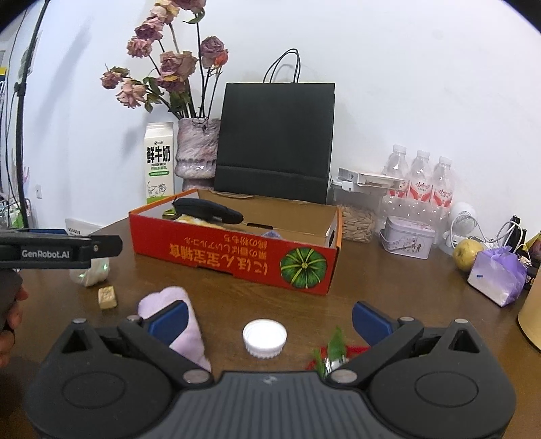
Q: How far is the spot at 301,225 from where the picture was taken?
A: About 0.52 meters
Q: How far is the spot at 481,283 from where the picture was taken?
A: About 0.33 meters
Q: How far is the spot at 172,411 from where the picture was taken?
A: About 0.04 meters
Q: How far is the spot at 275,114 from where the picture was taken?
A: About 0.47 meters
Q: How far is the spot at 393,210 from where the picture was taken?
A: About 0.52 meters
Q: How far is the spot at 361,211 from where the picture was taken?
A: About 0.49 meters
